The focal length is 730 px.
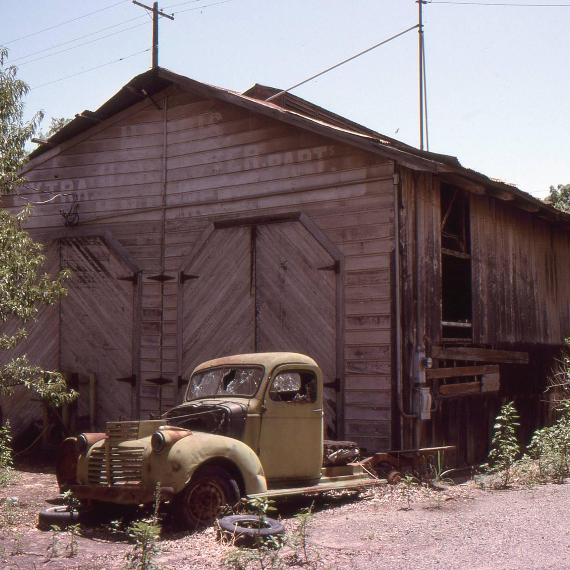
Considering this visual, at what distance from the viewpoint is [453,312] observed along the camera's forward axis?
14.3 m

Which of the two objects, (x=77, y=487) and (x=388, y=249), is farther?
(x=388, y=249)

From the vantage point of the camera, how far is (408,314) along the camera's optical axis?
10125 mm

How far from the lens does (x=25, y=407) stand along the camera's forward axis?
43.1 ft

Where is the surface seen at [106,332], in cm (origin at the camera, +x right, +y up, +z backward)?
(-312, -84, -1269)

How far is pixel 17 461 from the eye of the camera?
1217 centimetres

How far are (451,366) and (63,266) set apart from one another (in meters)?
7.09

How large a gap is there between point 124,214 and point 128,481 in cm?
696

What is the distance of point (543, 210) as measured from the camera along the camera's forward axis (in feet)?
43.7

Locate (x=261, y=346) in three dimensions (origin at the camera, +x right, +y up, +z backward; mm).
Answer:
(-357, -943, -11125)

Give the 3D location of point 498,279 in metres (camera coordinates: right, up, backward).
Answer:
(3.71, 0.09, -12.65)

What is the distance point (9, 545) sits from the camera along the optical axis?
6074 mm

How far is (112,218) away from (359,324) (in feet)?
17.3

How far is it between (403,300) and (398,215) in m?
1.18

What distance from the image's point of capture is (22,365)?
12.3 m

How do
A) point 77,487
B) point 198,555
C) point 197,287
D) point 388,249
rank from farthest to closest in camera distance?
point 197,287, point 388,249, point 77,487, point 198,555

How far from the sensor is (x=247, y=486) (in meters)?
6.95

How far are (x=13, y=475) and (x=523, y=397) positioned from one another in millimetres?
8772

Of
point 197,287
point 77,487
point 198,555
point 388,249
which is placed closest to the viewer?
point 198,555

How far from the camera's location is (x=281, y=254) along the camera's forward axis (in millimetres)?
11039

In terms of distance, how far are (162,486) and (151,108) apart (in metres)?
8.31

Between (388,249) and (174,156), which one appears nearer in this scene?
(388,249)

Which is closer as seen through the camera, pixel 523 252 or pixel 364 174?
pixel 364 174
